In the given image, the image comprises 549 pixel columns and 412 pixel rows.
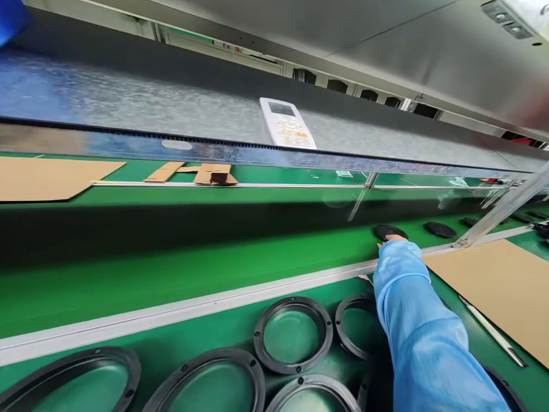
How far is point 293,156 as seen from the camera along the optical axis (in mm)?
205

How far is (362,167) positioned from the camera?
0.750 feet

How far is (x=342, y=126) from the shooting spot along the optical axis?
0.308 m

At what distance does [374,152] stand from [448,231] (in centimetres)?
68.0

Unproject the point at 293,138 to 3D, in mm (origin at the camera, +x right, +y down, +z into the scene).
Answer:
(22, -103, 211)

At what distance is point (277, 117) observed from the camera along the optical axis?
242 mm

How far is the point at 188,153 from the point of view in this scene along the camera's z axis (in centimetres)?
19.5

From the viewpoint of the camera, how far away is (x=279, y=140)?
0.689ft

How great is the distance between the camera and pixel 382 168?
234 millimetres

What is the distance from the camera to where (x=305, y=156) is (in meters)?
0.206

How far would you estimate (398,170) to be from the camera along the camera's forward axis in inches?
9.51

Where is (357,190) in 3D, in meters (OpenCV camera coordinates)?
(0.549, -0.138, 1.121)

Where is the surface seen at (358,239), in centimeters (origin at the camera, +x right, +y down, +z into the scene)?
(30.3, 16.1, 61.1)
